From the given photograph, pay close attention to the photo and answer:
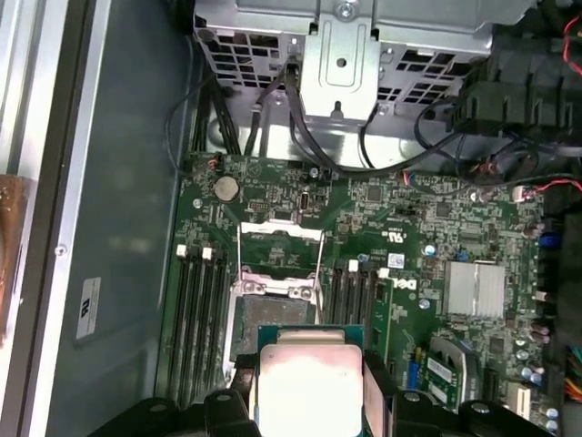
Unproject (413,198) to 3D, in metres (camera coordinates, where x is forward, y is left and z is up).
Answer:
(0.301, -0.104, 0.019)

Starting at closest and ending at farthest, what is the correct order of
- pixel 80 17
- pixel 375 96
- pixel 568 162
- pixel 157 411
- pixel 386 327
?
pixel 157 411, pixel 80 17, pixel 375 96, pixel 386 327, pixel 568 162

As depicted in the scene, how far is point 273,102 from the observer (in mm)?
322

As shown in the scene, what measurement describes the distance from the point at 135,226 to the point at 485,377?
285mm

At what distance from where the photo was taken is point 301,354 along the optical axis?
14.5 cm

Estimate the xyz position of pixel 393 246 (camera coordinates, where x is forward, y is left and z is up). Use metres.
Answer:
(0.298, -0.086, -0.020)

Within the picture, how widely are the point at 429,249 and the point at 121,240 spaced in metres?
0.227

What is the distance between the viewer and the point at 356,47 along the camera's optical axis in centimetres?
22.7

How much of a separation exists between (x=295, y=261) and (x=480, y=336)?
6.39 inches

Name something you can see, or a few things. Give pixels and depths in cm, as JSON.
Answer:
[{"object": "cpu cover", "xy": [275, 287], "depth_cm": 28.9}]

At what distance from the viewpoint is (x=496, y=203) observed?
300 mm

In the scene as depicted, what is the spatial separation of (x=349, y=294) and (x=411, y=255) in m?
0.061

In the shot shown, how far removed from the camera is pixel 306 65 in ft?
0.742

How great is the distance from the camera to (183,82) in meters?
0.293

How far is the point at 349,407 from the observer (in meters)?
0.145

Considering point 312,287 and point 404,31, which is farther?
point 312,287

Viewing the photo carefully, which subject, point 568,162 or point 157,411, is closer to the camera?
point 157,411

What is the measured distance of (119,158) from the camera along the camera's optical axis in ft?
0.662
